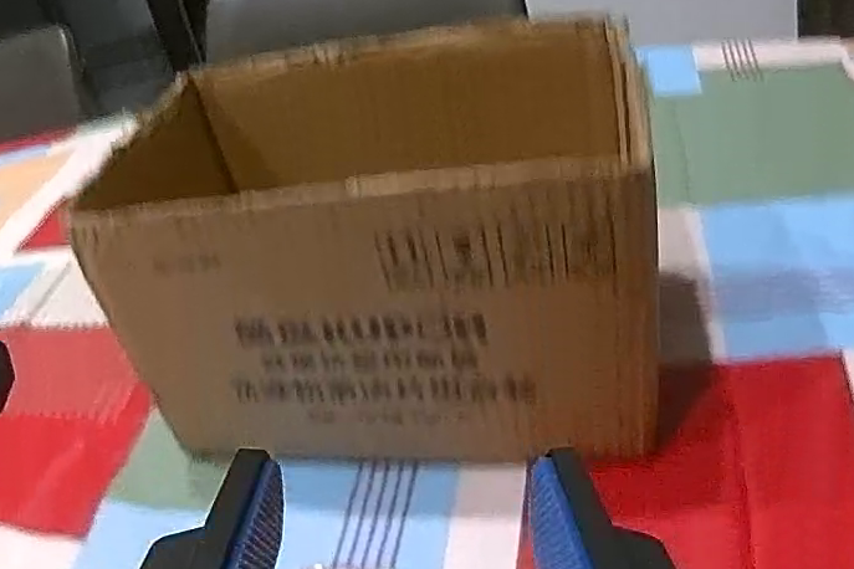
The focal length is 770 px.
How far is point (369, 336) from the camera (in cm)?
29.5
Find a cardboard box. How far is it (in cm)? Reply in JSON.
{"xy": [356, 244], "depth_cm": 26.8}
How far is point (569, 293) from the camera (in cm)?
26.4
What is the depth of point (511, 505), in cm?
32.0
